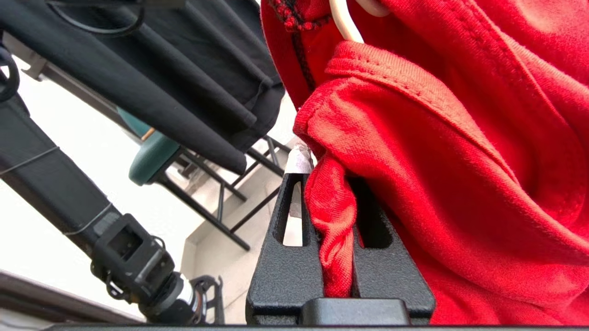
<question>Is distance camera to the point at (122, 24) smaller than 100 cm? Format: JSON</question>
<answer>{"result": true}</answer>
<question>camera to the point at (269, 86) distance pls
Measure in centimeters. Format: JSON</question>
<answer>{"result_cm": 68.3}</answer>
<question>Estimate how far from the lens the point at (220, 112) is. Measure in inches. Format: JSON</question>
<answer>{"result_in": 23.5}</answer>
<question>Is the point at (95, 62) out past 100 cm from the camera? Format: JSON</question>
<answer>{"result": false}</answer>
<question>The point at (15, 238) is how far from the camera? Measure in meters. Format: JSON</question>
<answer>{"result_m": 1.085}</answer>
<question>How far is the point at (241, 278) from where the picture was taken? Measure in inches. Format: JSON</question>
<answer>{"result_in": 51.9}</answer>
